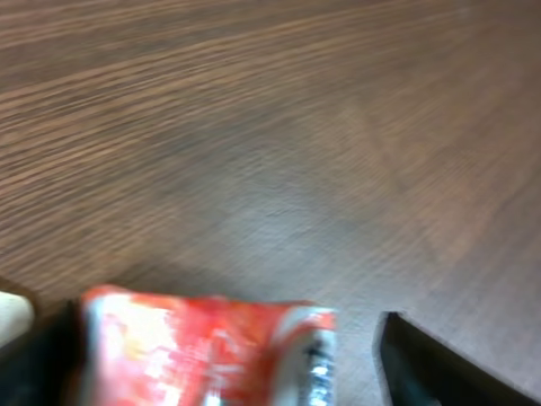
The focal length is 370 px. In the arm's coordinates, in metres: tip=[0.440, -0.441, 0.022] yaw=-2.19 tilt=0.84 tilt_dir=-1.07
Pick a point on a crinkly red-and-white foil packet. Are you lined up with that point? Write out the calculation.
Crinkly red-and-white foil packet: at (202, 345)
Spot straight below the gripper: (222, 333)
Offset right in the picture ≈ -0.006 m
Offset up in the picture ≈ -0.003 m
Picture right, in the arm's axes = (cos(yaw), sin(yaw)) = (cos(-2.19), sin(-2.19)) = (-0.580, -0.814)
Picture up, in the arm's axes = (-sin(yaw), cos(yaw)) = (0.814, -0.580)
Move = offset right * picture right + offset up * picture up = -0.006 * (-0.580, -0.814) + (-0.003) * (0.814, -0.580) = (0.001, 0.007) m
Goal = tip + move = (0.440, -0.441) + (0.001, 0.007) = (0.441, -0.434) m
Distance to move = sqrt(0.001^2 + 0.007^2) = 0.007 m
Lined up (within 0.02 m)? 0.007 < 0.02, so yes
